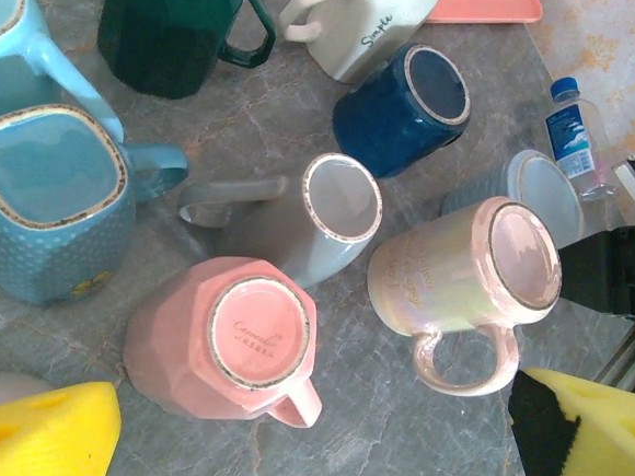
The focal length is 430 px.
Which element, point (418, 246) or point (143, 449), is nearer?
point (143, 449)

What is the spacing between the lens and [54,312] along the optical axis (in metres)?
0.240

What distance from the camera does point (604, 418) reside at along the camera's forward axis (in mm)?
69

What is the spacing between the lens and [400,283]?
323 mm

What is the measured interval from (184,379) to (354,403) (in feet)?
0.592

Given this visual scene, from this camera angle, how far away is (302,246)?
0.233 meters

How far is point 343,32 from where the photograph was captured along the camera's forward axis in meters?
0.359

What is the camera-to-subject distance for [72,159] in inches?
6.66

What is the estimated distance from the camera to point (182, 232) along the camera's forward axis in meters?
0.289

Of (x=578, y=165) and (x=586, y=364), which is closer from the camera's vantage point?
(x=586, y=364)

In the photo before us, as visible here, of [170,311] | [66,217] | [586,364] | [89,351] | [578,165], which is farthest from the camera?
[578,165]

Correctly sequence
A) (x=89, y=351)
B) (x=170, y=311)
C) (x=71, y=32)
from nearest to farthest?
(x=170, y=311) < (x=89, y=351) < (x=71, y=32)

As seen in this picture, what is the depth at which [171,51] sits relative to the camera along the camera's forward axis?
0.265 m

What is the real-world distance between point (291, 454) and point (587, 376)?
362 millimetres

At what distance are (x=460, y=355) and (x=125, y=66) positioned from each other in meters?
0.353

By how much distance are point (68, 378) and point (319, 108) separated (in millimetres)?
279

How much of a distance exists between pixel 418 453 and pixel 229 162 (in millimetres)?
268

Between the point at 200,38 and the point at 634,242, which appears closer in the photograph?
the point at 200,38

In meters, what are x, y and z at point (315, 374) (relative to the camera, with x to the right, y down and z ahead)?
(-0.001, 0.099, 0.312)

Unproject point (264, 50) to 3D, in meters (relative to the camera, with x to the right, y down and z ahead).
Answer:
(-0.040, -0.142, 0.322)

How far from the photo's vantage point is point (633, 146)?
0.653m

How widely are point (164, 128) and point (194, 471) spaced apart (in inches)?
8.85

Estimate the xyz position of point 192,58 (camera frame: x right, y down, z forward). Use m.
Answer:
(-0.082, -0.117, 0.276)
